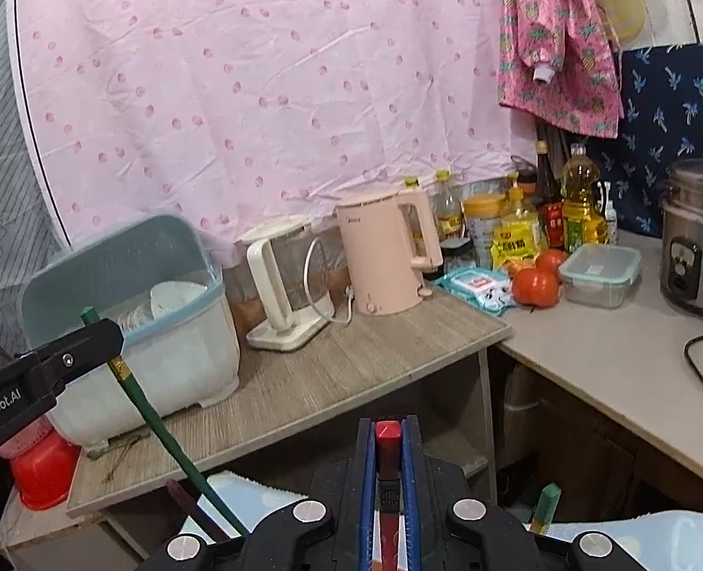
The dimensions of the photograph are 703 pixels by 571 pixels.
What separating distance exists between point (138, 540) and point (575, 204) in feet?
3.72

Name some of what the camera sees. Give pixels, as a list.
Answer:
- red chopstick (389, 560)
- green chopstick (158, 422)

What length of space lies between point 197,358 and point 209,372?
0.03 metres

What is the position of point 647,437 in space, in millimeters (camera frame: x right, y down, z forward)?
(360, 177, 374)

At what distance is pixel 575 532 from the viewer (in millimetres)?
299

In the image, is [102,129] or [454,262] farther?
[454,262]

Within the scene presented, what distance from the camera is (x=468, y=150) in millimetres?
1000

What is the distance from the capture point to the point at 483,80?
0.94 m

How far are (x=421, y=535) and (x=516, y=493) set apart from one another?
43.20 inches

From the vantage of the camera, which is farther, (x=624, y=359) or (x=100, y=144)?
(x=100, y=144)

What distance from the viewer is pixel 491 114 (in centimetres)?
97.3

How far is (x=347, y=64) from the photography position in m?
0.81

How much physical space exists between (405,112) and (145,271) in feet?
2.19

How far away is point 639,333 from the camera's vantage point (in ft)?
1.82

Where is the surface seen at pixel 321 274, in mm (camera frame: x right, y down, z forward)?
(-60, -22, 816)

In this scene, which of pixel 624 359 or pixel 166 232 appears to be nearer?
pixel 624 359

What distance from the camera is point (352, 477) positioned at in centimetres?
8.8

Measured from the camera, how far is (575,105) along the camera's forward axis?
87.2 centimetres
